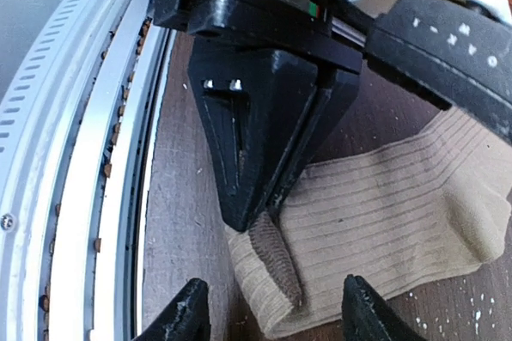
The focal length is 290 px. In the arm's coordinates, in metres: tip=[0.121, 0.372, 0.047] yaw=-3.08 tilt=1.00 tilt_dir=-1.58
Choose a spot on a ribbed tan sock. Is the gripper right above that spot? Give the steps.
Ribbed tan sock: at (406, 215)
Spot straight below the gripper: (272, 295)
Offset right in the picture ≈ 0.082 m
Offset up in the picture ≈ 0.040 m
Picture right, in the arm's axes = (cos(yaw), sin(yaw)) = (cos(-3.08), sin(-3.08)) = (-0.998, -0.062)
Picture up, in the arm's axes = (-sin(yaw), cos(yaw)) = (0.062, -0.998)
Move = offset right × picture right + offset up × picture up = 0.082 × (-0.998, -0.062) + 0.040 × (0.062, -0.998) = (-0.079, -0.045) m
Goal = tip + move = (0.121, 0.372) + (-0.079, -0.045) = (0.042, 0.327) m
Distance to move = √((-0.079)² + (-0.045)²) = 0.091 m
Lined up (within 0.02 m)? 0.091 ≥ 0.02, so no
